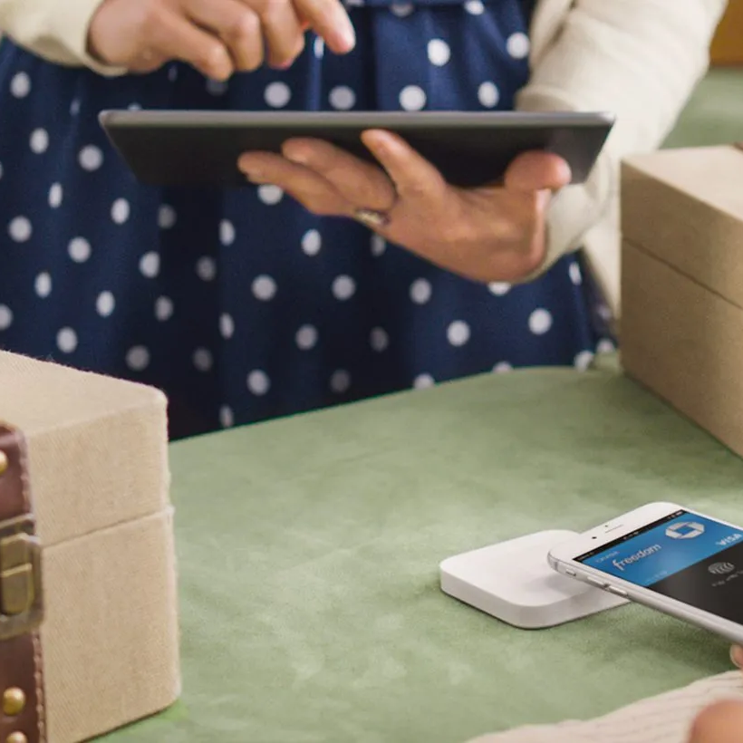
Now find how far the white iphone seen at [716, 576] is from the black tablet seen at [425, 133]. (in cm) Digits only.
25.8
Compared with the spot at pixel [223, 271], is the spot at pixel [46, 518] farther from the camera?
no
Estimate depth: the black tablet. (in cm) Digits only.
105.6
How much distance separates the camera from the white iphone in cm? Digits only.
92.0
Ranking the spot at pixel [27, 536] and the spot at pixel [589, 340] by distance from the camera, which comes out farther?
spot at pixel [589, 340]
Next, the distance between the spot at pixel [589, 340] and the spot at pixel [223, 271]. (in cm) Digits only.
20.6
